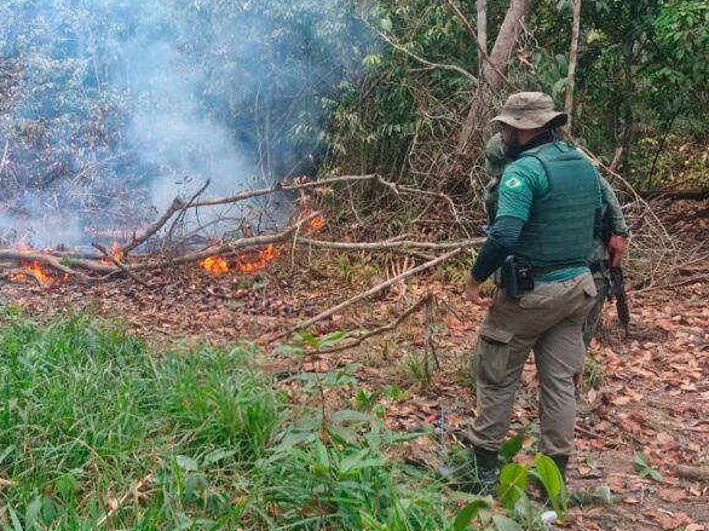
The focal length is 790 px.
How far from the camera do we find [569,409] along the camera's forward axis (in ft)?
12.7

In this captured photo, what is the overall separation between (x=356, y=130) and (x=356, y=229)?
2003mm

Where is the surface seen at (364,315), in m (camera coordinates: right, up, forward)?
(0.08, -0.42, 6.80)

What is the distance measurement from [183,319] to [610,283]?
3.59 meters

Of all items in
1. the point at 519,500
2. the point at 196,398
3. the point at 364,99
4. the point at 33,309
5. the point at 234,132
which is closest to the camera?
the point at 519,500

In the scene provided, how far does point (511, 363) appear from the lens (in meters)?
3.90

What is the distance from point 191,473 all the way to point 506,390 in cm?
158

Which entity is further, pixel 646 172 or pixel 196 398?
pixel 646 172

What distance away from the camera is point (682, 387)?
542cm

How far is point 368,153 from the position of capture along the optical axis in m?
10.0

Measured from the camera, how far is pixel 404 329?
6.26m

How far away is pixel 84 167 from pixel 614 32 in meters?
7.21

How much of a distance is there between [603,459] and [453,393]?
3.40 feet

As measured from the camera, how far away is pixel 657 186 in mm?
11137

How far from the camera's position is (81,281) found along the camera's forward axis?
312 inches

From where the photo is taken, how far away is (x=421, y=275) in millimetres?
7724

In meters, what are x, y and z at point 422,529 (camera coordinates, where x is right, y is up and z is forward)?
(0.23, -0.91, 2.80)

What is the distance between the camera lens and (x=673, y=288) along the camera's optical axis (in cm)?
767

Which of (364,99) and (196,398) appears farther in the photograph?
(364,99)

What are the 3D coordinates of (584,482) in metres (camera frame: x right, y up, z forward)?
(1.16, -1.09, 4.16)

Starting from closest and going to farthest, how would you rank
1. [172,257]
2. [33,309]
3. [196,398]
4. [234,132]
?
1. [196,398]
2. [33,309]
3. [172,257]
4. [234,132]

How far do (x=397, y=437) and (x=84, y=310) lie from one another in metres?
3.51

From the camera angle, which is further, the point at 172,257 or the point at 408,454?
the point at 172,257
